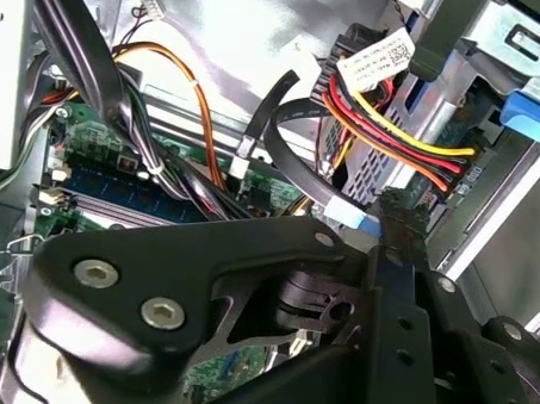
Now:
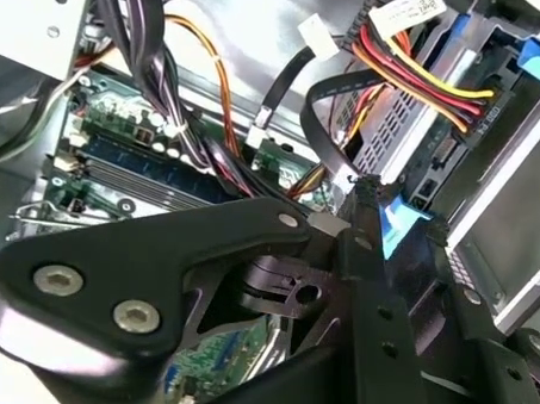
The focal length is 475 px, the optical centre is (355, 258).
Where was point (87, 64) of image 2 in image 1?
[60, 101]
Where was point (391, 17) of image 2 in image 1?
[360, 69]
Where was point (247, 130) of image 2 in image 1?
[234, 150]
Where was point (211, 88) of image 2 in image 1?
[194, 110]
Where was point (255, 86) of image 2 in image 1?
[241, 105]
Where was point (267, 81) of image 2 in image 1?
[253, 101]
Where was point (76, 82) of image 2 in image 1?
[53, 115]
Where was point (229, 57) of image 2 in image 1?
[210, 77]
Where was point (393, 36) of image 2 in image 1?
[362, 91]
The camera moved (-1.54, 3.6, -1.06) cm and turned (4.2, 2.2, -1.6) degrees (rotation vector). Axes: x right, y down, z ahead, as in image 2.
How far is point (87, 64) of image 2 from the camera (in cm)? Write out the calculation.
Match in image 1: (60, 101)
Lens distortion: small
Without the rotation = (60, 101) rotated by (-4.2, -2.2, 1.6) degrees = (45, 127)
Shift in y = 127 - 64 = 63 px
Pixels from centre = 127 - 258 = -131 px
Depth = (focal length * move down - pixels from centre * move ahead) / shift = (475 * 3.6 - (-131) * (-1.06)) / 63 = (1710 - 138.86) / 63 = 1571.14 / 63 = 24.9 cm
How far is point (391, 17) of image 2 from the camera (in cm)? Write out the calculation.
Match in image 1: (360, 69)
Lens distortion: small
Without the rotation = (360, 69) rotated by (-4.2, -2.2, 1.6) degrees = (347, 108)
Shift in y = 108 - 17 = 91 px
Pixels from centre = 108 - 258 = -150 px
Depth = (focal length * move down - pixels from centre * move ahead) / shift = (475 * 3.6 - (-150) * (-1.06)) / 91 = (1710 - 159) / 91 = 1551 / 91 = 17.0 cm
